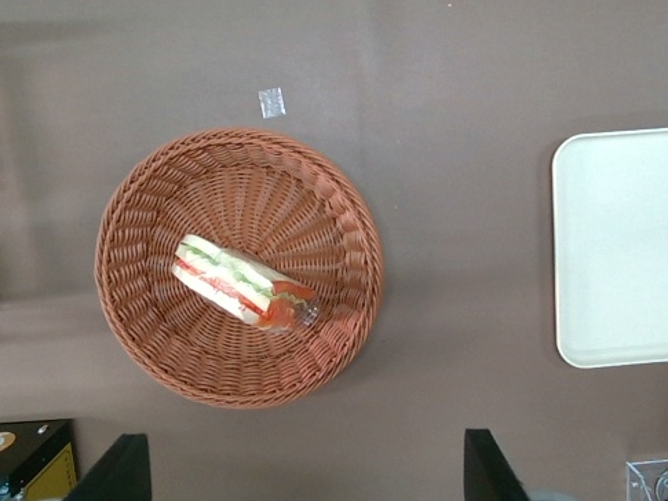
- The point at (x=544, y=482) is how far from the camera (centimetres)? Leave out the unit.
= 63.6
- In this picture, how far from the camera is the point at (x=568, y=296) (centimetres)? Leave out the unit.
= 59.7
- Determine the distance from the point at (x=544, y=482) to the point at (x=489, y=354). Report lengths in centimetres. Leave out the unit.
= 17.6
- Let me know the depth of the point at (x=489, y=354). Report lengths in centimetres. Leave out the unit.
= 61.3
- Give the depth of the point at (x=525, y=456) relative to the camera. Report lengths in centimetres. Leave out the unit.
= 63.1
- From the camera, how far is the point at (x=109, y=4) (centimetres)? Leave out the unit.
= 56.7
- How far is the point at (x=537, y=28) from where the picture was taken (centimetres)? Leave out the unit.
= 56.2
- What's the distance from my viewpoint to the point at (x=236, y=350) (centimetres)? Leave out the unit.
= 60.7
